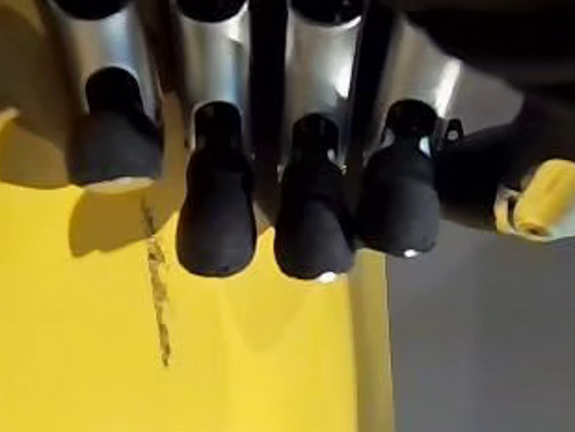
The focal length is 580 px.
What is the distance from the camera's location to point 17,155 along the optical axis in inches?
3.67

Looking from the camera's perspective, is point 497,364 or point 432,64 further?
point 497,364

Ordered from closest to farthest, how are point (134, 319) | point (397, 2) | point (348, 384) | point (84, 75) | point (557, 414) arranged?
point (397, 2) → point (84, 75) → point (134, 319) → point (348, 384) → point (557, 414)

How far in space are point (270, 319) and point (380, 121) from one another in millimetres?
98

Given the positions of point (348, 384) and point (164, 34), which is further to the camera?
point (348, 384)

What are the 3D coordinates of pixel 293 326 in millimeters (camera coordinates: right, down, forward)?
(2, 41, 209)

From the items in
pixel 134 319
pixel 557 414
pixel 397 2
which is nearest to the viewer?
pixel 397 2

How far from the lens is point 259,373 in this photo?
179 millimetres

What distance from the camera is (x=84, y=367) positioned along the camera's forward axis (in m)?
0.11

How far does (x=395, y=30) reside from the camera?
9.9 centimetres

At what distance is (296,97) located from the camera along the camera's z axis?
11.1cm

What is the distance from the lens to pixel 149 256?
0.13 m

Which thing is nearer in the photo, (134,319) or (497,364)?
(134,319)

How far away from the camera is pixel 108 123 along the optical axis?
0.315ft

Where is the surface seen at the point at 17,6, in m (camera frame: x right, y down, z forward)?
(-0.043, -0.033, 0.094)

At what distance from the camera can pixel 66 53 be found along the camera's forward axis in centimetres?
9.7

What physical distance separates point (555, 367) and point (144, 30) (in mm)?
748

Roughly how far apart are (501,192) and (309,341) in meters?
0.14

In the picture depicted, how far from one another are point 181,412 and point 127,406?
0.85 inches

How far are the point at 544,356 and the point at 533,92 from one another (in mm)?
744

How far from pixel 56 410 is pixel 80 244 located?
0.03 meters

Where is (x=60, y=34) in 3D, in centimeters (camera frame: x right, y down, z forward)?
(-3.6, -2.9, 9.5)

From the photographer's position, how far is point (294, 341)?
0.21 m
